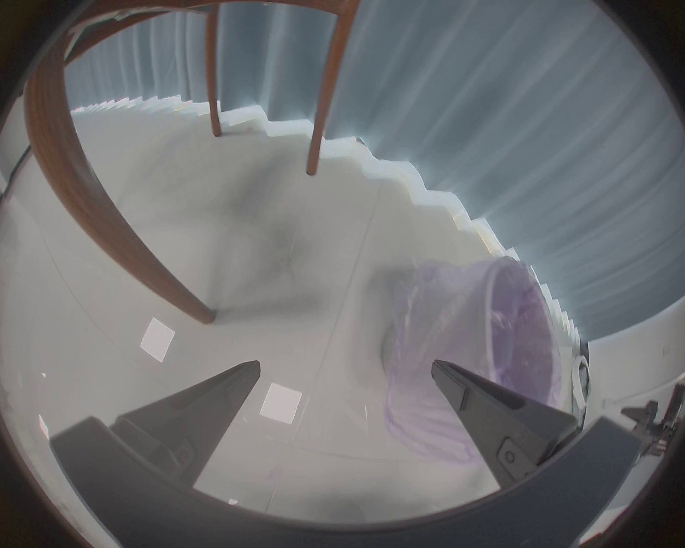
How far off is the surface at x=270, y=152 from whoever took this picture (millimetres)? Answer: 453
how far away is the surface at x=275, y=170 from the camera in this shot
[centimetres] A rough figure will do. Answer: 43
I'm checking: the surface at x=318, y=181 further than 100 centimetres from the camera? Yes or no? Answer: no
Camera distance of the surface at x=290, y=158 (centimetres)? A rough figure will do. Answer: 47
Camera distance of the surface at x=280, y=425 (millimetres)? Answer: 251
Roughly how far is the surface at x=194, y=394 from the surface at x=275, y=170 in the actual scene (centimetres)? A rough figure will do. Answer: 51
